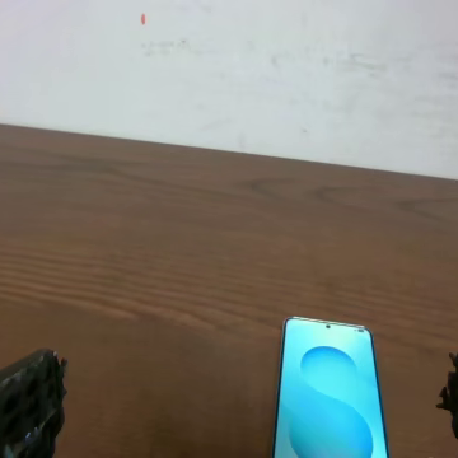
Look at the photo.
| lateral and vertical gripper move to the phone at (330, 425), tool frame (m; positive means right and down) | (0.047, 0.149) |
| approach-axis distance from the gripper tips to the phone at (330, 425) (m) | 0.105 |
